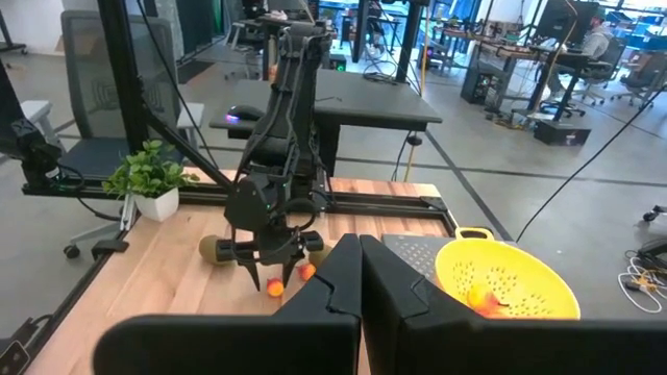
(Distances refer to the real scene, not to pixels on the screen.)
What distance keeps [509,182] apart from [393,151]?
3.644 ft

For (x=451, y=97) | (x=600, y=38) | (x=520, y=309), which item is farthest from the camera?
(x=451, y=97)

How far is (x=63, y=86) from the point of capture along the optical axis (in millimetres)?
3800

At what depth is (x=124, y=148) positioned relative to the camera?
5.393ft

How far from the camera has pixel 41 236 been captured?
186.4 centimetres

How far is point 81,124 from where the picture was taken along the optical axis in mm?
1688

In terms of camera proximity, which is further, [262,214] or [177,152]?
[177,152]

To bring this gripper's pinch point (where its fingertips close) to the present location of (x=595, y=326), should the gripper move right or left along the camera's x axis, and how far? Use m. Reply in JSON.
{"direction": "right", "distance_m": 0.018}

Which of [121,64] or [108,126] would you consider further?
[108,126]

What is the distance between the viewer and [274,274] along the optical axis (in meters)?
0.66

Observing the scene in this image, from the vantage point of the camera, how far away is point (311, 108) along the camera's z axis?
2.378ft

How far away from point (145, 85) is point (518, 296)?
784mm

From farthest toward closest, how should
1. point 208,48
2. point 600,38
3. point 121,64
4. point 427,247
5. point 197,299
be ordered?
point 208,48, point 600,38, point 121,64, point 197,299, point 427,247

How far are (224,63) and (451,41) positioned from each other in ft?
12.61

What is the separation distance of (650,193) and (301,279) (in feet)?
13.15

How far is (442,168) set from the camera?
10.546ft

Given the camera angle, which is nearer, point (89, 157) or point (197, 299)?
point (197, 299)

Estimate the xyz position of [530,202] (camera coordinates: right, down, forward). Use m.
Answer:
(1.669, 0.098, 2.833)

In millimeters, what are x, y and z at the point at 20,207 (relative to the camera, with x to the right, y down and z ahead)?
(-1906, 103, 2061)

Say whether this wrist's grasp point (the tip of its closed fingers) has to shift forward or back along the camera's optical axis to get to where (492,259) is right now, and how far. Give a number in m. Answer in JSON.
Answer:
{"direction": "forward", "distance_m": 0.338}

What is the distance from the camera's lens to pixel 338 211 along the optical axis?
2.821 ft

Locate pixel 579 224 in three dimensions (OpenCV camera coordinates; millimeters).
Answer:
(1918, 260, 2605)

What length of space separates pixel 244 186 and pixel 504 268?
36.6 centimetres

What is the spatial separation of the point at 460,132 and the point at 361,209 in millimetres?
3674

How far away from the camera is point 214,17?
5.96 meters

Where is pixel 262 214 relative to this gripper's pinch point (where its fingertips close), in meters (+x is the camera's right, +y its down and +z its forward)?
(-0.109, 0.014, 0.368)

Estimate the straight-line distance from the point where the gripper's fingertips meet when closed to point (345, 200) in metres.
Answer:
0.79
